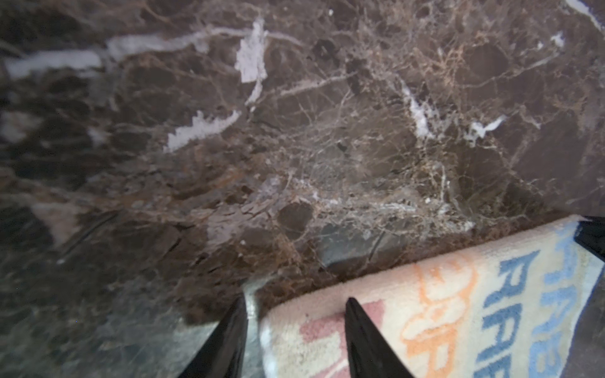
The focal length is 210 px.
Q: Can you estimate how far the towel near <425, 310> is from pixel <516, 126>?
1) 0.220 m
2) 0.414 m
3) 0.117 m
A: 3
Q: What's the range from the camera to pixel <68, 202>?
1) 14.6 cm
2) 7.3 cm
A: 2
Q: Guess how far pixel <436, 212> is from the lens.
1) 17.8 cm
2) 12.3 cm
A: 2
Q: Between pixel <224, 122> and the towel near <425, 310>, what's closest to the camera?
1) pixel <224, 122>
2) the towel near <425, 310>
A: 1
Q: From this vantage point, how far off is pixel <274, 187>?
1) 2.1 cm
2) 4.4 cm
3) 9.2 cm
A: 3
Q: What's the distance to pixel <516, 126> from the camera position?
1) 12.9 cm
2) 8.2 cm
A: 1
